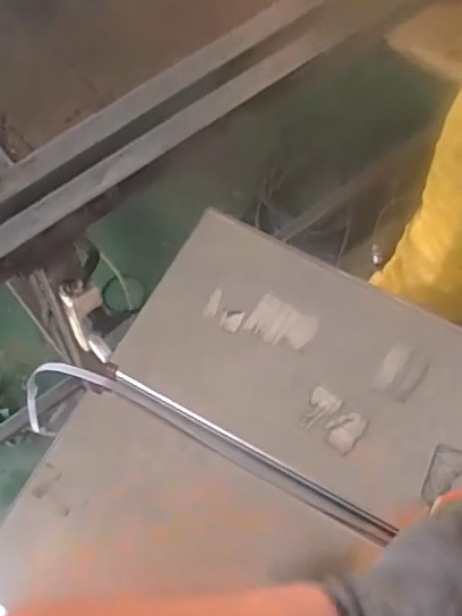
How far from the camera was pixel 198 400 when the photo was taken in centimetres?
75.3

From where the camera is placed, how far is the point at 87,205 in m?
0.79

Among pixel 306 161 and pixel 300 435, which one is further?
pixel 306 161

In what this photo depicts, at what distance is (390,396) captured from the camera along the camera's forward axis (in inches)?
29.33

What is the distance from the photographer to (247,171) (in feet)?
5.46

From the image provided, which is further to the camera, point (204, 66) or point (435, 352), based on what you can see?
point (204, 66)

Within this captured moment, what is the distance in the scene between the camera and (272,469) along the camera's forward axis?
0.70 metres

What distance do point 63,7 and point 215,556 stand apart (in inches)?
29.15

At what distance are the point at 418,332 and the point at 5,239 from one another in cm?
49.7

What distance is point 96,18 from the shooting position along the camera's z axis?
89.0 centimetres

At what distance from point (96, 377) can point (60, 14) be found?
495 mm

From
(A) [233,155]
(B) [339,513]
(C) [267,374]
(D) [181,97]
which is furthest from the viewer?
(A) [233,155]

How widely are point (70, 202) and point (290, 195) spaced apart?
987mm

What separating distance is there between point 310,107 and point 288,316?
0.96 m

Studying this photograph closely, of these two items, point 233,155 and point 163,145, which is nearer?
point 163,145

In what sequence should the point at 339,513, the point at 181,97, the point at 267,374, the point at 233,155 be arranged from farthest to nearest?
the point at 233,155
the point at 181,97
the point at 267,374
the point at 339,513

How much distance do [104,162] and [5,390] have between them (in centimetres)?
85.0

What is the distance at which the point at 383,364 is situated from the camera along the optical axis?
2.489 ft

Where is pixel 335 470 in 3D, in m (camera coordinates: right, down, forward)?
(0.114, 0.182, 0.705)

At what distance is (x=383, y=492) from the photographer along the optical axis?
2.277 feet

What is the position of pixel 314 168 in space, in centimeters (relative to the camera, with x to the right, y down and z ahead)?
(19.4, -32.9, 165.4)

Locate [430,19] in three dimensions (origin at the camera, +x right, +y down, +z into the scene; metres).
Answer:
(0.433, -0.627, 1.590)

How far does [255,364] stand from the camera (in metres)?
0.77
